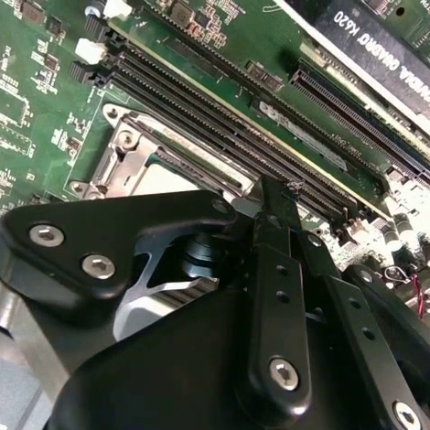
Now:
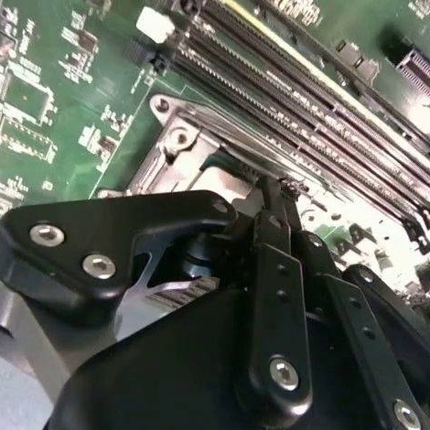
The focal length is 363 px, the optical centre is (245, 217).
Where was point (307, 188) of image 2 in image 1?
[240, 185]
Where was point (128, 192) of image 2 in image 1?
[91, 184]
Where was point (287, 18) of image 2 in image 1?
[201, 43]
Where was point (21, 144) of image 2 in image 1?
[8, 142]
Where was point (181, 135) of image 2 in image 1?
[127, 137]
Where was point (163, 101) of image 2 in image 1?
[113, 109]
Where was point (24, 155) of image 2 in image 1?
[10, 151]
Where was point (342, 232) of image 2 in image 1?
hidden
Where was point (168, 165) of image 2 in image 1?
[119, 161]
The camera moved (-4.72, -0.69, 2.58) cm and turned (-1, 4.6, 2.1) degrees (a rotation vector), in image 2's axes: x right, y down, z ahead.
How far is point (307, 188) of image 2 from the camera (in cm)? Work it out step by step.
In image 1: (240, 185)
Lens distortion: small
Without the rotation = (240, 185) rotated by (1, -4.6, -2.1) degrees = (209, 179)
Shift in x = 209 − 307 = -98 px
Pixels from centre = 209 − 245 = -36 px
Depth = (focal length × move right − pixels from centre × move ahead) ÷ shift = (363 × (-4.72) − (-36) × 2.58) ÷ (-98) = (-1713.36 − (-92.88)) ÷ (-98) = -1620.48 ÷ (-98) = 16.5 cm
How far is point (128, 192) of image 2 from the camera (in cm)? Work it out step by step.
In image 1: (91, 184)
Lens distortion: small
Without the rotation = (91, 184) rotated by (1, -4.6, -2.1) degrees = (54, 183)
Shift in x = 54 − 128 = -74 px
Pixels from centre = 54 − 245 = -191 px
Depth = (focal length × move right − pixels from centre × move ahead) ÷ shift = (363 × (-4.72) − (-191) × 2.58) ÷ (-74) = (-1713.36 − (-492.78)) ÷ (-74) = -1220.58 ÷ (-74) = 16.5 cm
